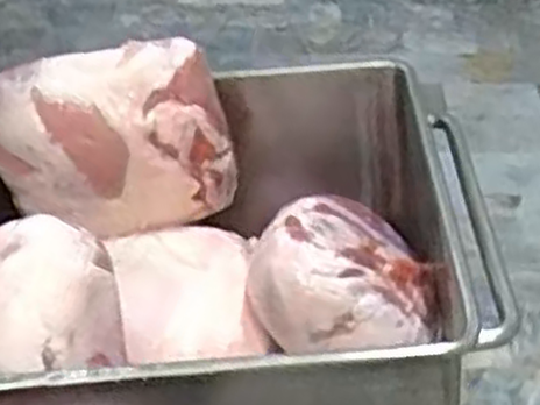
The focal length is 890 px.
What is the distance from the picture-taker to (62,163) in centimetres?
122.6

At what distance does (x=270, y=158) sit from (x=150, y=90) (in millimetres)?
242

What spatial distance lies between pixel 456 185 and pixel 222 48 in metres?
1.655

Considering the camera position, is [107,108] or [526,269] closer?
[107,108]

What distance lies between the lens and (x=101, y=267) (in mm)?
1076

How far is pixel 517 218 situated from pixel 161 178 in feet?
3.276

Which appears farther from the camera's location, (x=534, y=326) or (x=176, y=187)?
(x=534, y=326)

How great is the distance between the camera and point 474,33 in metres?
2.595

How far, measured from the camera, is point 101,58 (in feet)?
4.043

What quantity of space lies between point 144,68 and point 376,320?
46.9 cm

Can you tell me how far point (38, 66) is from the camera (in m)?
1.258

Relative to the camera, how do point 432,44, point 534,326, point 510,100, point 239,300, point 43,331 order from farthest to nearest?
point 432,44 > point 510,100 > point 534,326 > point 239,300 > point 43,331

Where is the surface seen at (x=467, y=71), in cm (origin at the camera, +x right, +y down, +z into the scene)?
(55.4, -36.9, 246.7)

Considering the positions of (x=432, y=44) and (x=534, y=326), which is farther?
(x=432, y=44)

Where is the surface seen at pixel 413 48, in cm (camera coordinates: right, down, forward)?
(41.8, -44.9, 256.7)

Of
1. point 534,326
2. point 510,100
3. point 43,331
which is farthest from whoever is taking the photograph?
point 510,100

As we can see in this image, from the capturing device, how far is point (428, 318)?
1.078 metres

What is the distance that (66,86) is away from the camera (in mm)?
1219

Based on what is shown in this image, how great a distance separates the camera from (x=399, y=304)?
3.473 ft

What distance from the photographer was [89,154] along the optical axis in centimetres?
121.9

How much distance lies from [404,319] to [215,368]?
11.18 inches

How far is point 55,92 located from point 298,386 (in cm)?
55.4

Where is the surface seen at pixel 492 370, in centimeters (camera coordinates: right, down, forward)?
(42.9, 32.4, 167.3)
